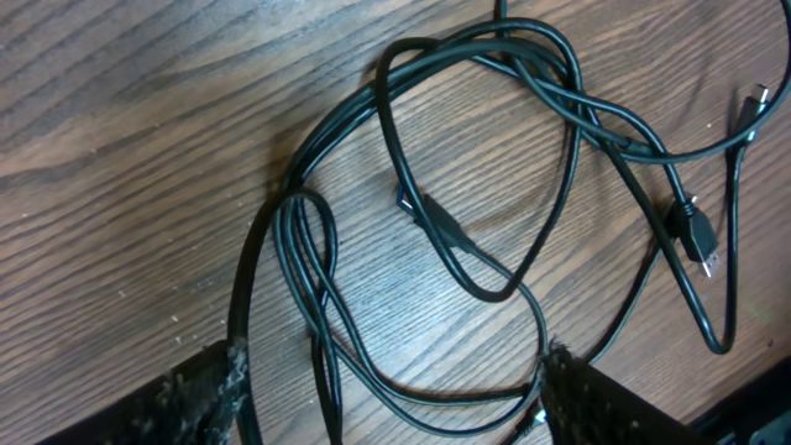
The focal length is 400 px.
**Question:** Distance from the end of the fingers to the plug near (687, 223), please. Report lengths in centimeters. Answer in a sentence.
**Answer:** The Euclidean distance from the gripper fingertips to the plug near (687, 223) is 20.3 cm.

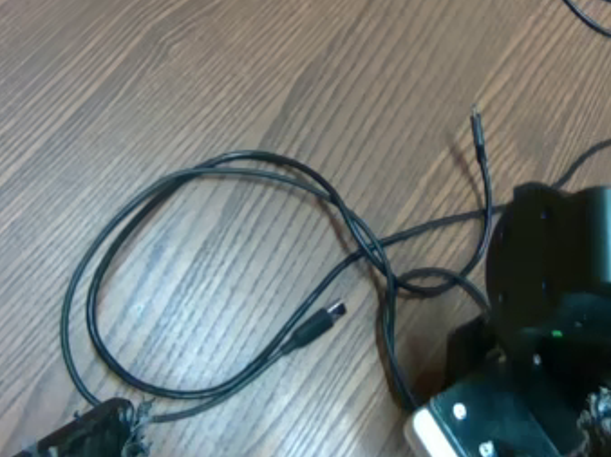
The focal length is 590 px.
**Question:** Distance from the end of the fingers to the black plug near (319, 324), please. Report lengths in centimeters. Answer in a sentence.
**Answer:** The Euclidean distance from the gripper fingertips to the black plug near (319, 324) is 29.4 cm.

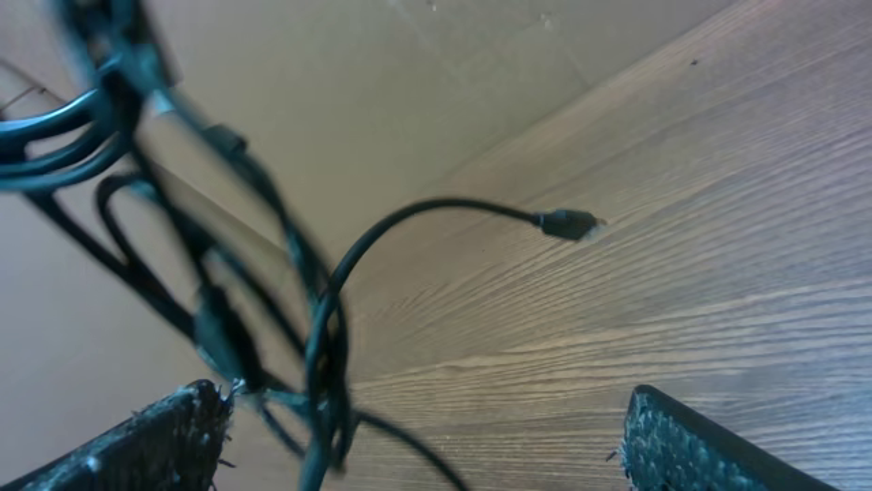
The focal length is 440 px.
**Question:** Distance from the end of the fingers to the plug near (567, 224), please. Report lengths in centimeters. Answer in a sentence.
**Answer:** The Euclidean distance from the gripper fingertips to the plug near (567, 224) is 43.0 cm.

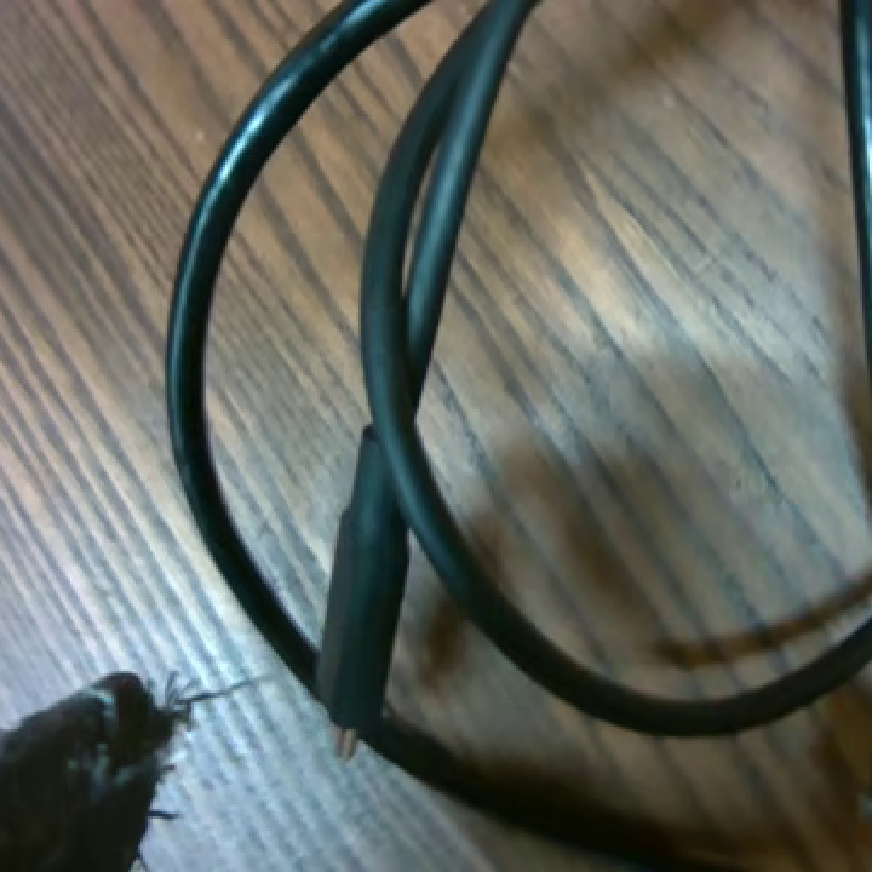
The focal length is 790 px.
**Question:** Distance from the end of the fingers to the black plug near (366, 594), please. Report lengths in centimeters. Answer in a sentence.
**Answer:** The Euclidean distance from the gripper fingertips to the black plug near (366, 594) is 2.6 cm.

